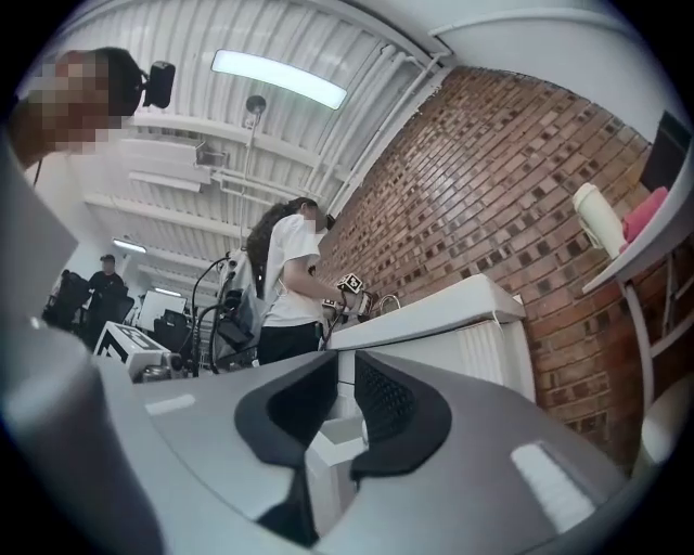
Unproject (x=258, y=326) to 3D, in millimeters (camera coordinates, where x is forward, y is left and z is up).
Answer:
(450, 273, -158)

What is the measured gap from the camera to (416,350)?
0.259m

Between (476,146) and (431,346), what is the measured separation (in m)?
0.993

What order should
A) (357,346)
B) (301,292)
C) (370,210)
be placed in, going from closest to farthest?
1. (357,346)
2. (301,292)
3. (370,210)

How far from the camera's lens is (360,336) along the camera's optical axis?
35.2 centimetres

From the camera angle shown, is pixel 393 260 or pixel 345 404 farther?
pixel 393 260

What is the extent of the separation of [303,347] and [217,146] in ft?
7.838

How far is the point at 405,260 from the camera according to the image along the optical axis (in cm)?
93.1

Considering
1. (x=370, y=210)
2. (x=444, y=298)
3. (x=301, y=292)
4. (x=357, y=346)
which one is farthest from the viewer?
(x=370, y=210)

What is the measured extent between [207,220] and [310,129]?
2312 mm

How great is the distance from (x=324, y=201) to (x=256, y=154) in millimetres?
1062

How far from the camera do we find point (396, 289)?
0.952 metres

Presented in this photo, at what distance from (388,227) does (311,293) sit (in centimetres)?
81.3

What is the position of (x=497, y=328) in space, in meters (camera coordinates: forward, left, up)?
(0.156, -0.185, -0.067)

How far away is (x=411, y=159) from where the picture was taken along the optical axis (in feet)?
3.304

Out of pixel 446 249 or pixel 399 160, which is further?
pixel 399 160

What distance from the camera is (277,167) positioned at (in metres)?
1.755

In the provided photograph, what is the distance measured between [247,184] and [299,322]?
2.119m

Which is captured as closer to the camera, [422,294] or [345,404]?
[345,404]

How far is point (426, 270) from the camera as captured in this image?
0.787 meters

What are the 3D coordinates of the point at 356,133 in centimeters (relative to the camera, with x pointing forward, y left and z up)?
(144.9, -8.6, 153.5)

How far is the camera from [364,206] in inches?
58.54

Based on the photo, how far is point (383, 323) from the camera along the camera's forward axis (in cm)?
29.9
